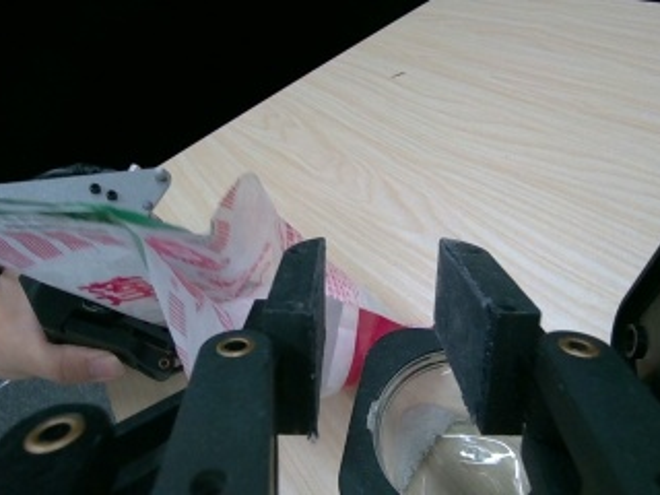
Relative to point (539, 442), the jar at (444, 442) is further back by one hundred forty-nine millimetres.
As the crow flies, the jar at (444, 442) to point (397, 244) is one hundred forty-one millimetres.
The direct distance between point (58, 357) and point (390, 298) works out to one hundred eighty-seven millimetres.
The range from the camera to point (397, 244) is three hundred twenty millimetres.
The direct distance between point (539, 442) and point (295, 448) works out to one hundred ninety-eight millimetres.
